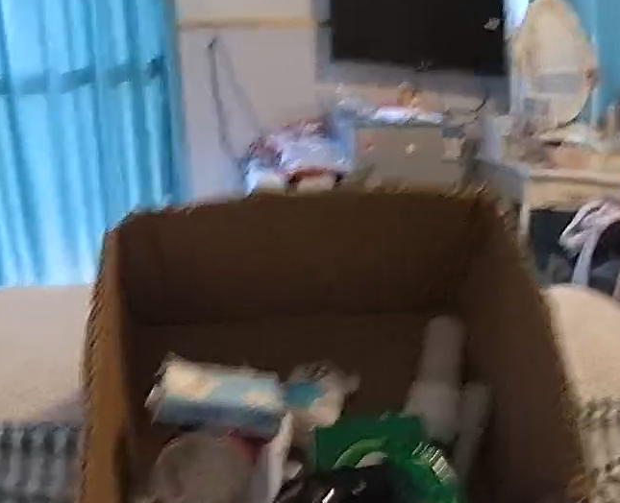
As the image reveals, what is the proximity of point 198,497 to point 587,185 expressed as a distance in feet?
6.594

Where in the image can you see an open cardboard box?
(110, 370)

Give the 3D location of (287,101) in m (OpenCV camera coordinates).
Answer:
(-0.061, -0.557, 2.163)

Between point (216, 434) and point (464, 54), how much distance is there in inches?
85.02

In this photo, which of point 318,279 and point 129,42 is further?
point 129,42

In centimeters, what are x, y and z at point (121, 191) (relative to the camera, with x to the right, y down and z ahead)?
(-71.9, -24.5, 222.0)

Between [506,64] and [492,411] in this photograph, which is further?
[506,64]

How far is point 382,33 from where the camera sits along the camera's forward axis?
2.092m

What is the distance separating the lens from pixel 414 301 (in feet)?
1.533

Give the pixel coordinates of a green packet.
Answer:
[391,449]

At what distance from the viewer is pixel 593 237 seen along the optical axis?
5.536 feet

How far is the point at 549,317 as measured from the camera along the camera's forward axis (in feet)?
1.084

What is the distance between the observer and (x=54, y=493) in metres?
0.371

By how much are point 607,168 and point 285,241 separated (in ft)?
6.976

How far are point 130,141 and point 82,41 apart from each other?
0.436 metres

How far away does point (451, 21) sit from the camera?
2.126 meters

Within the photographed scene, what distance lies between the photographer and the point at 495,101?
226.8 cm

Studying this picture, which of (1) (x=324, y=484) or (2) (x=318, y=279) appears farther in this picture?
(2) (x=318, y=279)

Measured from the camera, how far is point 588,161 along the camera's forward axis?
2.099m

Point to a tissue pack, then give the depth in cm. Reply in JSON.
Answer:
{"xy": [215, 391], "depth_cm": 32.8}
